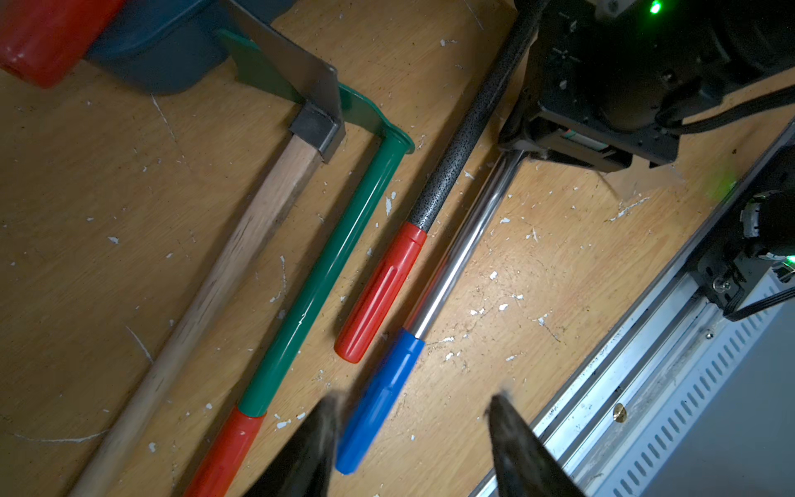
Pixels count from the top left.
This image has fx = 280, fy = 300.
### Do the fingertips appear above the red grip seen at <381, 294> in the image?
No.

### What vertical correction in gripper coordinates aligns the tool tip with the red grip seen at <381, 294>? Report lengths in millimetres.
40 mm down.

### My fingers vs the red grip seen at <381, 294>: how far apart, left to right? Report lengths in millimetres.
17 mm left.

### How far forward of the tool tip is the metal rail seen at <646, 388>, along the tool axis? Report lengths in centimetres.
~12.9 cm.

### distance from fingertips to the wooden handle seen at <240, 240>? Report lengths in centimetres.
~17.0 cm.

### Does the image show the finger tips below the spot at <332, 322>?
Yes.

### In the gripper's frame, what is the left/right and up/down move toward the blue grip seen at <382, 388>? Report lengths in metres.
0.016 m left, 0.102 m down.

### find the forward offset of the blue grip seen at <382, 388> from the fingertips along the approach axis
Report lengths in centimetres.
~8.7 cm.

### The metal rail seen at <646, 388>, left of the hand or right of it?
Right.

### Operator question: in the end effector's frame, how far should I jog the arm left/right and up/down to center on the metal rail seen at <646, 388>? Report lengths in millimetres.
245 mm right, 156 mm down.

